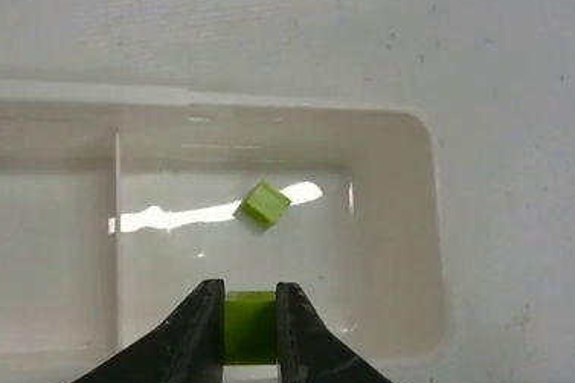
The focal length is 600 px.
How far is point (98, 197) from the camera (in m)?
0.246
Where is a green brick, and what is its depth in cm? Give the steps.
Pixel: (249, 327)
Edges: (250, 292), (250, 365)
Span in pixels = 365 - 292 = 73 px
Real span: about 1.6 cm
Distance = focal length * real span / span in pixels = 600 * 1.6 / 73 = 13.2 cm
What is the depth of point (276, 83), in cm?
27.9
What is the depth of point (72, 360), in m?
0.236
